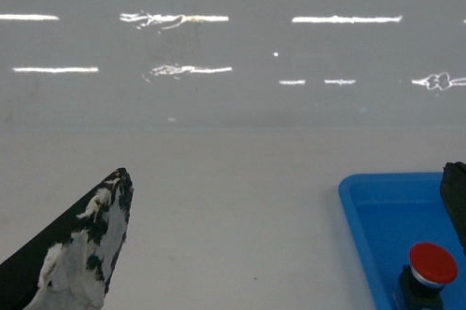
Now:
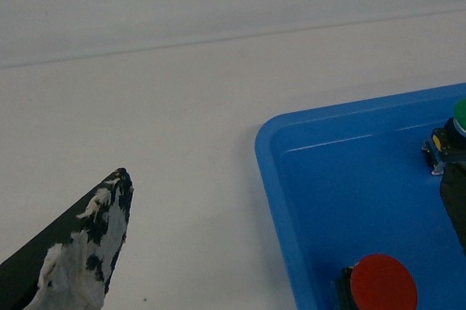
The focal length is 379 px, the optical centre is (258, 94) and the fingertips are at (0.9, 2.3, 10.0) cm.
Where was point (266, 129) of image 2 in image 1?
[347, 180]
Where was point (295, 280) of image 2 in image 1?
[370, 278]
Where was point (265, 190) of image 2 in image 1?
[346, 217]
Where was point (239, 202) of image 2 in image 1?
[324, 229]
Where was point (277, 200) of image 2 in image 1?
[355, 222]
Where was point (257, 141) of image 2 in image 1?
[340, 187]
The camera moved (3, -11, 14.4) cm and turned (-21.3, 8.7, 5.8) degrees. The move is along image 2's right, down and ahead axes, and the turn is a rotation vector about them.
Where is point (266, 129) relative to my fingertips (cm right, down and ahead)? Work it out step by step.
Same point in image 1: (347, 180)
Lens distortion: small
With the camera's turn undone = (347, 180) rotated by (21.3, -8.7, -5.8) degrees = (288, 31)
Disparity in y = 31 - 129 = -98 px
Pixels from centre = 31 - 94 = -63 px
Depth = (focal length · move down - pixels from centre · move ahead) / disparity = (379 · (-11) - (-63) · 14.4) / (-98) = (-4169 - (-907.2)) / (-98) = -3261.8 / (-98) = 33.3 cm
Right of the camera = (x - centre x) · depth / focal length = (266 - 258) · 33.3 / 379 = 0.7 cm
Down from the camera = (y - centre y) · depth / focal length = (129 - 94) · 33.3 / 379 = 3.1 cm
Offset = (right, down, depth) - fingertips = (0.7, 3.1, 33.3) - (0.9, 2.3, 10.0) = (-0.2, 0.8, 23.3) cm
If I closed now, would that point be between the fingertips? no
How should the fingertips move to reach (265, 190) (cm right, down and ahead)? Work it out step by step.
Same point in image 1: (346, 217)
Lens distortion: small
With the camera's turn undone = (346, 217) rotated by (21.3, -8.7, -5.8) degrees = (288, 65)
Disparity in y = 65 - 190 = -125 px
Pixels from centre = 65 - 94 = -29 px
Depth = (focal length · move down - pixels from centre · move ahead) / disparity = (379 · (-11) - (-29) · 14.4) / (-125) = (-4169 - (-417.6)) / (-125) = -3751.4 / (-125) = 30.0 cm
Right of the camera = (x - centre x) · depth / focal length = (265 - 258) · 30.0 / 379 = 0.6 cm
Down from the camera = (y - centre y) · depth / focal length = (190 - 94) · 30.0 / 379 = 7.6 cm
Offset = (right, down, depth) - fingertips = (0.6, 7.6, 30.0) - (0.9, 2.3, 10.0) = (-0.3, 5.3, 20.0) cm
If I closed now, would that point be between the fingertips? no
